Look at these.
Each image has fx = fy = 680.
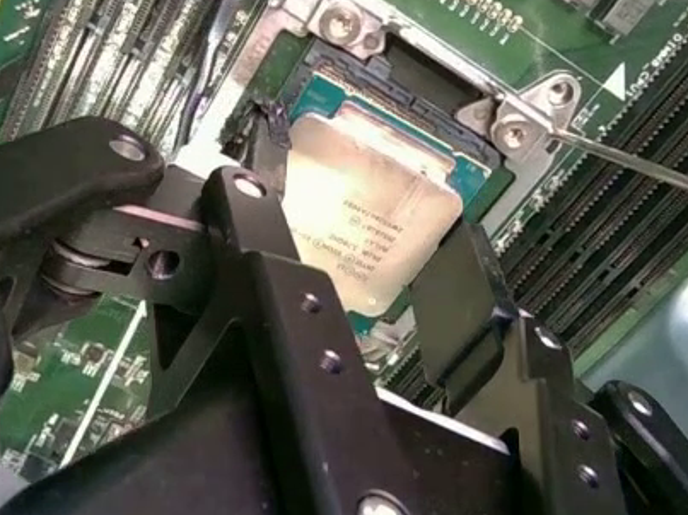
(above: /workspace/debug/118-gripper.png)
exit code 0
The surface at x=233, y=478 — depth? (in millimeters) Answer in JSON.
{"answer_mm": 68}

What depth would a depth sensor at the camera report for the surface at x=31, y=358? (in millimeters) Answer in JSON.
{"answer_mm": 190}

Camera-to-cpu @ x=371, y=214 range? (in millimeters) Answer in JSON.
{"answer_mm": 155}

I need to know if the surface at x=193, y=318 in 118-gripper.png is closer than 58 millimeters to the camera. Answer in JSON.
{"answer": false}

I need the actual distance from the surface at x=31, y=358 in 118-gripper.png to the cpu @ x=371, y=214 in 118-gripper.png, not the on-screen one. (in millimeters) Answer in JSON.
{"answer_mm": 109}

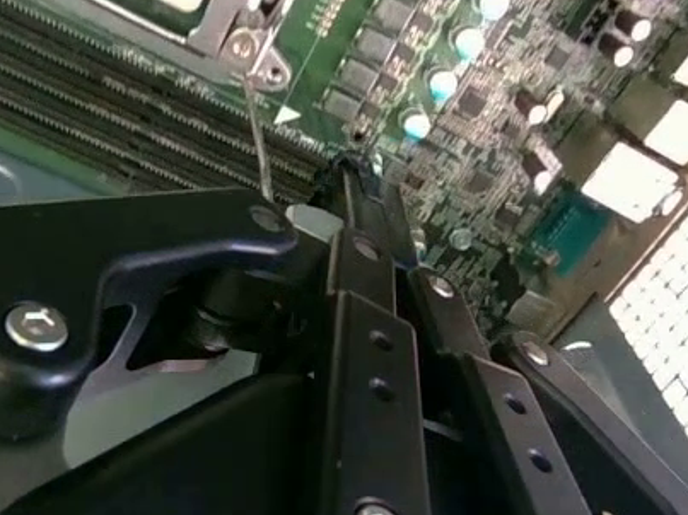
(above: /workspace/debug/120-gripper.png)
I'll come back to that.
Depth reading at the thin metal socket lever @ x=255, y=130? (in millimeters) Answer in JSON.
{"answer_mm": 211}

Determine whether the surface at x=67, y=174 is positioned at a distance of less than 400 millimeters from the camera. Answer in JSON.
{"answer": true}

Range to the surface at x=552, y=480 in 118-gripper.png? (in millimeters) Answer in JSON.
{"answer_mm": 85}

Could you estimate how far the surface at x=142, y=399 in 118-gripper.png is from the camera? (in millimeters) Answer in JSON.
{"answer_mm": 199}

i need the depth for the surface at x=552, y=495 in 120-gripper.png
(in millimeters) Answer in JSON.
{"answer_mm": 82}

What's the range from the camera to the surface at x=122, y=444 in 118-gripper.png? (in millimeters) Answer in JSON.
{"answer_mm": 67}

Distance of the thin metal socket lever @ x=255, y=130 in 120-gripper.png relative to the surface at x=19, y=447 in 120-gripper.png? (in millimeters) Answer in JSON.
{"answer_mm": 153}

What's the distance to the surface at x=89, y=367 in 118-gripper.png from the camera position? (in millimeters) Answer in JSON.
{"answer_mm": 192}

